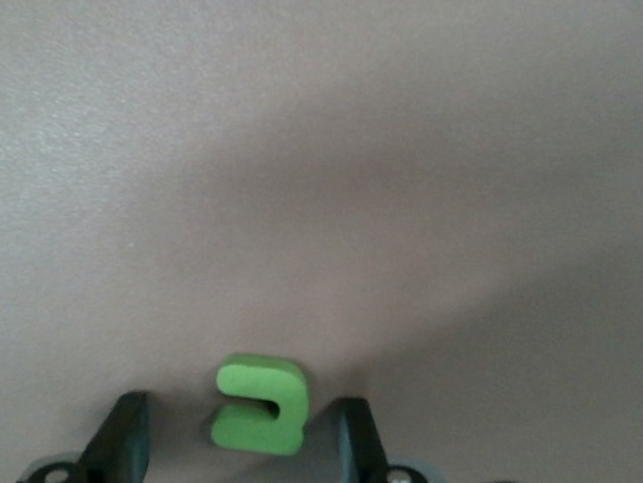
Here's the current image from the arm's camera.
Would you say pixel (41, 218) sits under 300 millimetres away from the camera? Yes.
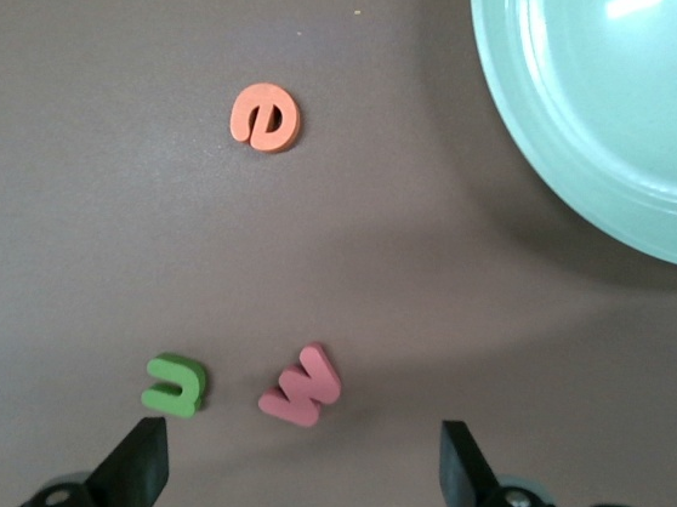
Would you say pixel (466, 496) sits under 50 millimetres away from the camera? No.
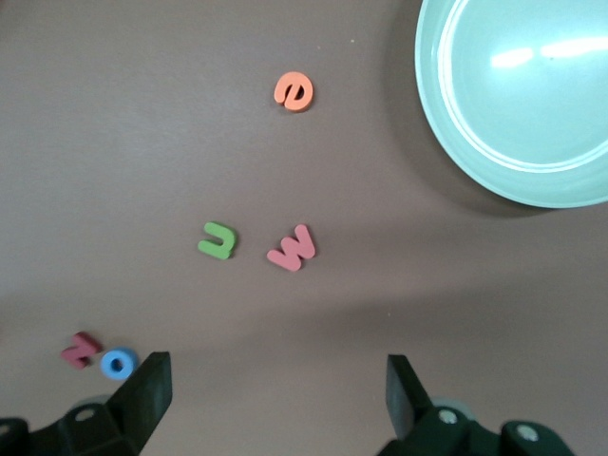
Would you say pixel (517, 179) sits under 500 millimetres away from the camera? Yes.
